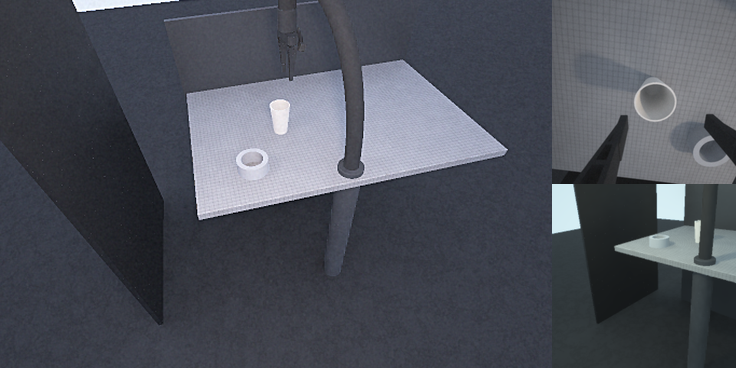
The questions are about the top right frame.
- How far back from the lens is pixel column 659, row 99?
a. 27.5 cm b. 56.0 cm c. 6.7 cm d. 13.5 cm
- a
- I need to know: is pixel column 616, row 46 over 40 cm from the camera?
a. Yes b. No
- b
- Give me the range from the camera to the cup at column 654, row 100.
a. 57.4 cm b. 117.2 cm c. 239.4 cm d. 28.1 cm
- d
